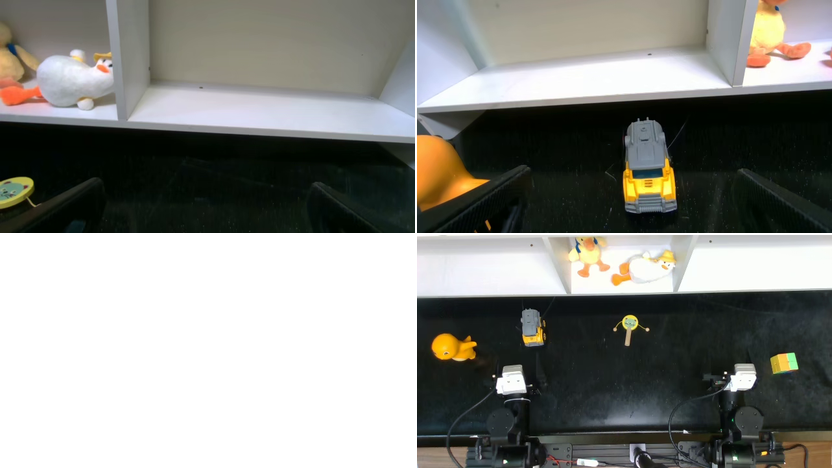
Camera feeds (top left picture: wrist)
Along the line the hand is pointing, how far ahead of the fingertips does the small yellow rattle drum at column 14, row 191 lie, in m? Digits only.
0.133
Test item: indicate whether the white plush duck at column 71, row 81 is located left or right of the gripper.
left
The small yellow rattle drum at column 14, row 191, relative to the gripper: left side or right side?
left
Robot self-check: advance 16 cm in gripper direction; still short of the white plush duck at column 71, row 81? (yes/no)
yes
